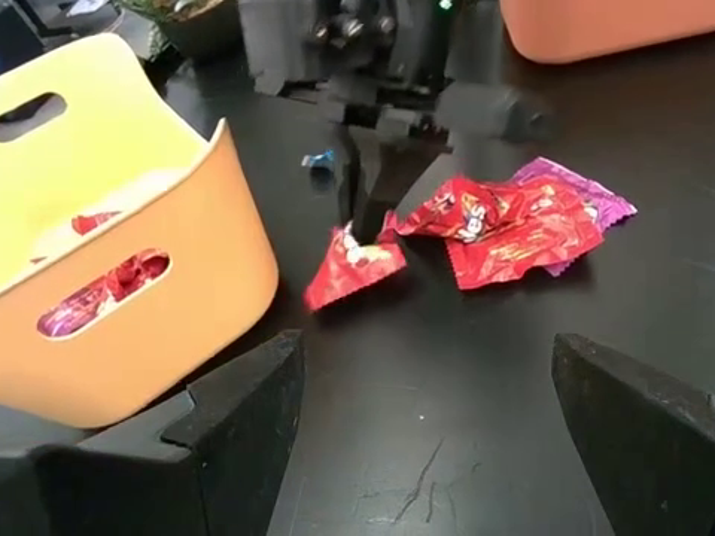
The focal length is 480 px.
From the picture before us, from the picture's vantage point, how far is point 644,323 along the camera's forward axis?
0.235 metres

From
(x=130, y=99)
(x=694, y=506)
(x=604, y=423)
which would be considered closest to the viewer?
(x=694, y=506)

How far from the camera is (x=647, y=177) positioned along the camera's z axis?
0.299 metres

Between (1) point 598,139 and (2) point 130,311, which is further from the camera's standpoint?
(1) point 598,139

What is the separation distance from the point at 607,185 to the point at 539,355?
135 millimetres

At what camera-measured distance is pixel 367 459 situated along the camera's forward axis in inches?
9.12

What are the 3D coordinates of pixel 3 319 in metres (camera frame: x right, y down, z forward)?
(-0.140, 0.020, 0.198)

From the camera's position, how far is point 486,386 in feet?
0.782

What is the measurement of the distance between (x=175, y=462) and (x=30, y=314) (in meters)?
0.186

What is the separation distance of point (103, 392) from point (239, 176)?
0.131 meters

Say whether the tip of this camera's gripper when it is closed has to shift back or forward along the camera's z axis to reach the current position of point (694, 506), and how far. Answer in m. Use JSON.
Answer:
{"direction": "back", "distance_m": 0.048}

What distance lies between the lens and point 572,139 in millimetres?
341

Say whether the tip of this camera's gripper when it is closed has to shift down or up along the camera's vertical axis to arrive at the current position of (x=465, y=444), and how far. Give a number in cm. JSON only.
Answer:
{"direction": "down", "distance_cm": 6.3}

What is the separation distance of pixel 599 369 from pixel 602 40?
0.394 m

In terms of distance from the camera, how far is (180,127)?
1.143 feet

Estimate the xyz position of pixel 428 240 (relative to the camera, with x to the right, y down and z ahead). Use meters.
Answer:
(0.047, -0.018, 0.315)

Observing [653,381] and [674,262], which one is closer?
[653,381]

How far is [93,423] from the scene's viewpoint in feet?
0.887

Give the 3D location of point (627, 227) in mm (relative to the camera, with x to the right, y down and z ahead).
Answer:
(161, -24, 277)

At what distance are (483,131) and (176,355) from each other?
7.76 inches

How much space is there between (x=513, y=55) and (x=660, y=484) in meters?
0.446

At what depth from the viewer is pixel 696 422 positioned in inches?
2.44

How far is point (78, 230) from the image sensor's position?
1.264 ft

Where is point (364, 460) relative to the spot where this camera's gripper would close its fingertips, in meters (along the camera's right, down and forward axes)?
(-0.013, 0.073, 0.123)

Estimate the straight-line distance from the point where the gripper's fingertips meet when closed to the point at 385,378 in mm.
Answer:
154

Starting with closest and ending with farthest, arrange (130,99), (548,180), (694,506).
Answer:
(694,506)
(548,180)
(130,99)

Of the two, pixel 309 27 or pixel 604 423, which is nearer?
pixel 604 423
